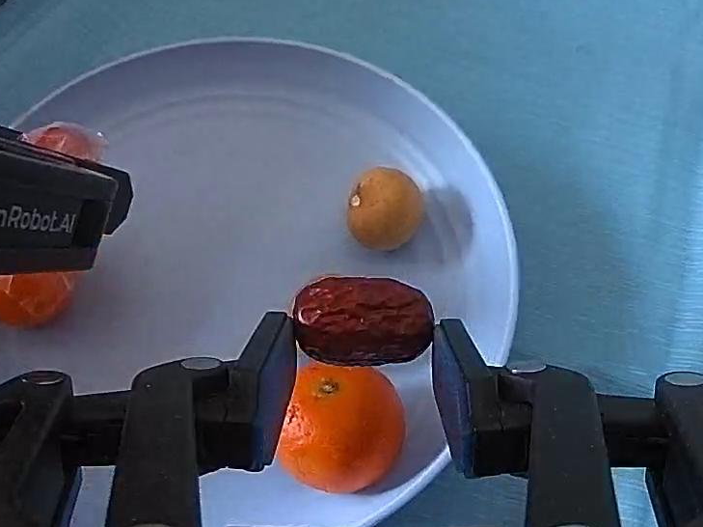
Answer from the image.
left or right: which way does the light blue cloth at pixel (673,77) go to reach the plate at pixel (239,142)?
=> left
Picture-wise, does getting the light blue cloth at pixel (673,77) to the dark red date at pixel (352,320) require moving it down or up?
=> down
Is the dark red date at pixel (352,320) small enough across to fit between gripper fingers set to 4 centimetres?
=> yes
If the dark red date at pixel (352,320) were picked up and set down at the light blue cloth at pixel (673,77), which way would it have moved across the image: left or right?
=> right
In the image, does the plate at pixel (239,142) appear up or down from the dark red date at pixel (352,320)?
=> up
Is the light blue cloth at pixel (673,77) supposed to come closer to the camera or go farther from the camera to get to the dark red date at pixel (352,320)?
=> closer
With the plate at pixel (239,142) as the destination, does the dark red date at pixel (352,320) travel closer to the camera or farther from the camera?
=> farther
